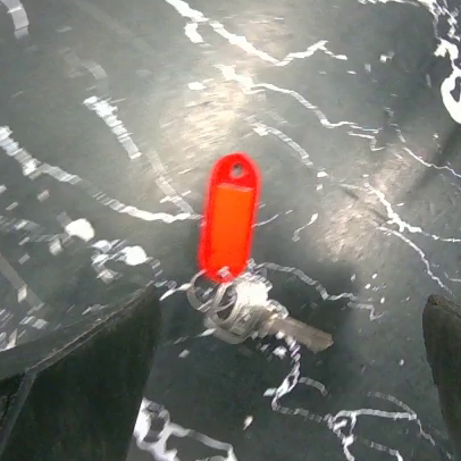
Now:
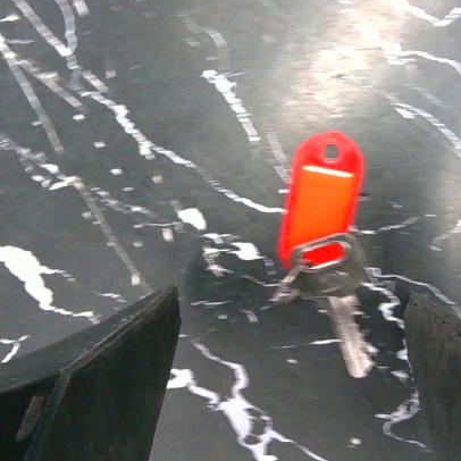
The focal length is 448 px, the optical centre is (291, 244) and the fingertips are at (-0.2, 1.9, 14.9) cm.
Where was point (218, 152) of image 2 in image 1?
[102, 168]
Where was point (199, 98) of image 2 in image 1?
[81, 121]
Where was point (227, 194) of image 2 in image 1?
[112, 206]
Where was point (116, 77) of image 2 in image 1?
out of view
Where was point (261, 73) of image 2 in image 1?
[139, 100]
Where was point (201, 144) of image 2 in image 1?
[85, 161]
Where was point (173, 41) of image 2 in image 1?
[54, 72]
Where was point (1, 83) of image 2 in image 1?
out of view
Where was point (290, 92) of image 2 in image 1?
[165, 115]
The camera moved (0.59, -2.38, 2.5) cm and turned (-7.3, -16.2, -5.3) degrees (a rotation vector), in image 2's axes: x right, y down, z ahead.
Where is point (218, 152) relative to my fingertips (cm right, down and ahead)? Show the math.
Match in image 1: (102, 168)
Lens distortion: small
Corrected for the turn = (102, 168) rotated by (7.3, 16.2, 5.3) degrees = (245, 104)
Shift in y = 104 - 152 = -48 px
Pixels from centre = 104 - 244 = -140 px
Depth = (focal length * move down - pixels from centre * move ahead) / shift = (448 * (-2.38) - (-140) * 2.5) / (-48) = (-1066.24 - (-350)) / (-48) = -716.24 / (-48) = 14.9 cm
Right of the camera = (x - centre x) * depth / focal length = (218 - 291) * 14.9 / 448 = -2.4 cm
Down from the camera = (y - centre y) * depth / focal length = (152 - 244) * 14.9 / 448 = -3.1 cm
Offset = (right, down, depth) - fingertips = (-2.4, -3.1, 14.9) - (-0.2, 1.9, 14.9) = (-2.2, -5.0, 0.0) cm
Between the fingers? no
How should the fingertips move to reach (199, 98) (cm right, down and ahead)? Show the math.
Match in image 1: (81, 121)
Lens distortion: small
Corrected for the turn = (81, 121) rotated by (7.3, 16.2, 5.3) degrees = (229, 57)
Shift in y = 57 - 98 = -41 px
Pixels from centre = 57 - 244 = -187 px
Depth = (focal length * move down - pixels from centre * move ahead) / shift = (448 * (-2.38) - (-187) * 2.5) / (-41) = (-1066.24 - (-467.5)) / (-41) = -598.74 / (-41) = 14.6 cm
Right of the camera = (x - centre x) * depth / focal length = (199 - 291) * 14.6 / 448 = -3.0 cm
Down from the camera = (y - centre y) * depth / focal length = (98 - 244) * 14.6 / 448 = -4.8 cm
Offset = (right, down, depth) - fingertips = (-3.0, -4.8, 14.6) - (-0.2, 1.9, 14.9) = (-2.8, -6.7, -0.3) cm
Between the fingers? no
